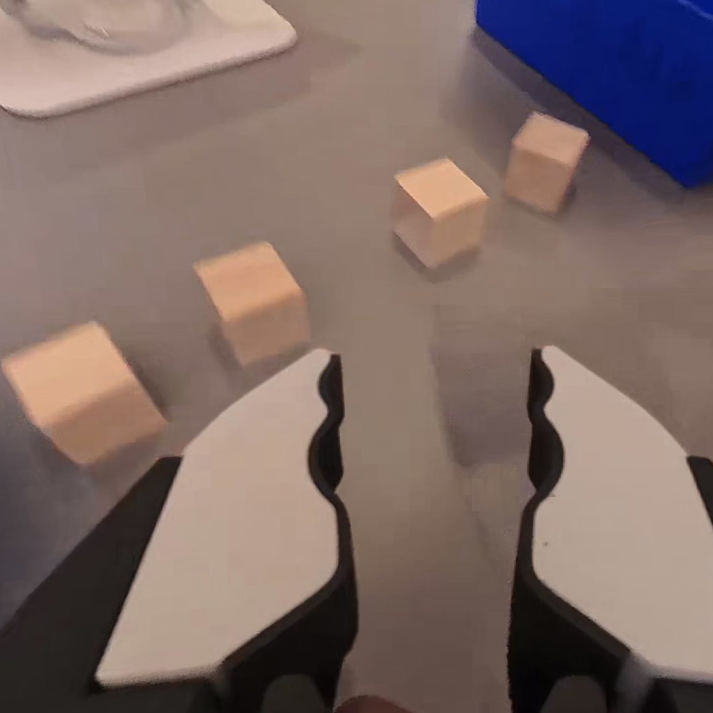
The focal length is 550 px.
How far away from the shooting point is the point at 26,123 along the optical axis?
0.422 meters

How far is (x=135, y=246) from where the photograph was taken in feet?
1.152

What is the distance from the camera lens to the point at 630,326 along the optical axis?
0.994ft

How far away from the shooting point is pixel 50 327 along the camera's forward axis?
0.316 metres

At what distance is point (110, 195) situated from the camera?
37.9 cm

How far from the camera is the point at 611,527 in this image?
7.2 centimetres

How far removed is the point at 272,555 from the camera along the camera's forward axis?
0.075 meters

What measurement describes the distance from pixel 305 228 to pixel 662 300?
22.5 cm

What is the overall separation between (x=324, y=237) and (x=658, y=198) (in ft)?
0.773

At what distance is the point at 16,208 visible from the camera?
0.372m

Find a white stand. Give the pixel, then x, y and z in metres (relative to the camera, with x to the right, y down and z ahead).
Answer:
(113, 37), at (-0.175, -0.237, 0.471)

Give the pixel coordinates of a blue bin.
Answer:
[701, 16]

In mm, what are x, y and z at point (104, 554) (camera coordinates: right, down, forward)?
(-33, 28, 79)

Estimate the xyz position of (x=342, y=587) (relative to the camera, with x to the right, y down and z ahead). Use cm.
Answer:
(-0.1, 3.0, 7.0)
